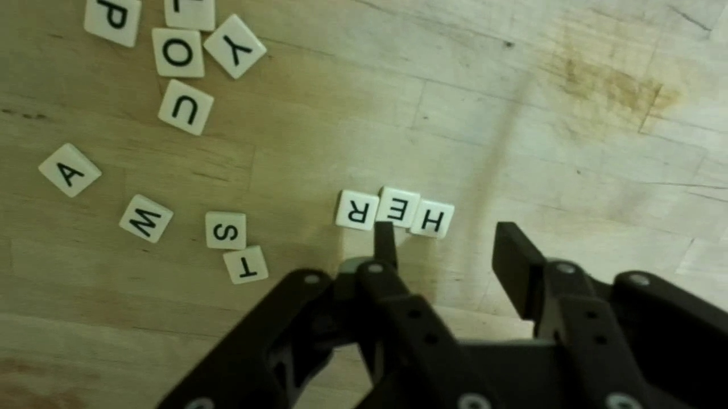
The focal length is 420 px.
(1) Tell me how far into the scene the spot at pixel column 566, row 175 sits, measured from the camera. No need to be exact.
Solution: about 21 centimeters
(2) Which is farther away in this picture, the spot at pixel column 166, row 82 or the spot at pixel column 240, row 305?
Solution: the spot at pixel column 240, row 305
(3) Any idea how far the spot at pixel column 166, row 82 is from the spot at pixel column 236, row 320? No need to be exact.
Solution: about 13 centimeters
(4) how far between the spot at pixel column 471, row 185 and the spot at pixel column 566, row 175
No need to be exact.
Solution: about 5 centimeters
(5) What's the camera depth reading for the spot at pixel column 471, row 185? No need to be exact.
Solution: about 21 centimeters
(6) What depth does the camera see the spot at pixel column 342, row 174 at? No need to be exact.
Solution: about 20 centimeters
